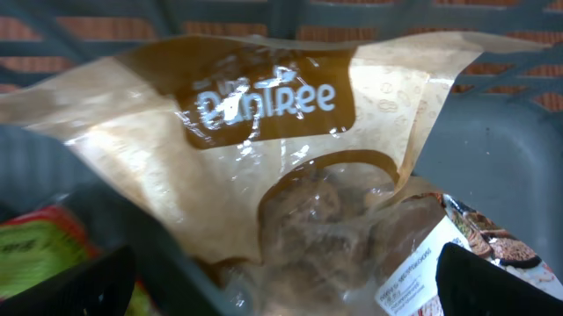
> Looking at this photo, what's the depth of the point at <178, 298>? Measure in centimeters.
15.5 centimeters
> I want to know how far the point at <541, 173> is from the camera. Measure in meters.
0.180 meters
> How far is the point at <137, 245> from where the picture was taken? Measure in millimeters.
156 millimeters
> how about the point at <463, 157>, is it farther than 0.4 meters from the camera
no
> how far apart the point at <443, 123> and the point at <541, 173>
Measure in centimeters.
7.1 centimeters
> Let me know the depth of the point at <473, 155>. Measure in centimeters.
18.0 centimeters
